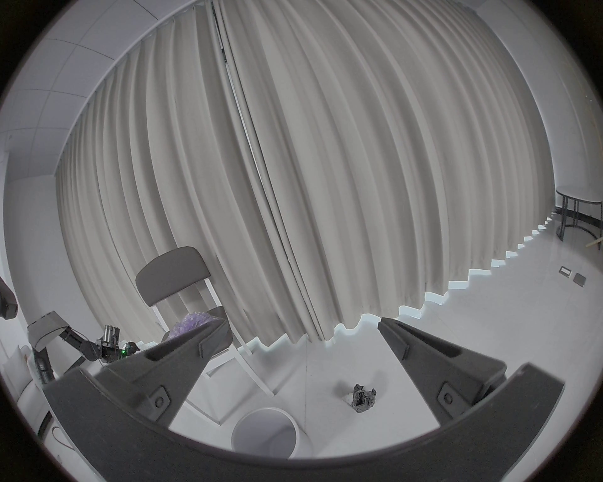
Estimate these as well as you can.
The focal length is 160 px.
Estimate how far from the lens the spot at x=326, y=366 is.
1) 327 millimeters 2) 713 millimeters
2

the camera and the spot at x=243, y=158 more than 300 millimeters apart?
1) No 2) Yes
2

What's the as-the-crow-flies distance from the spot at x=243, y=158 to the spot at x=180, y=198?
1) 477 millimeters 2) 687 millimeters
1

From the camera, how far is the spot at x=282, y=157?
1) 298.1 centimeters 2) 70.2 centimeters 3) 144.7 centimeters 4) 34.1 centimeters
2

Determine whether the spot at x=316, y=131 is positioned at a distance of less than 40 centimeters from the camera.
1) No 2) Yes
1

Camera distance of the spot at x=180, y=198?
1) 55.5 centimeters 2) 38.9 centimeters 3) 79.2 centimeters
3

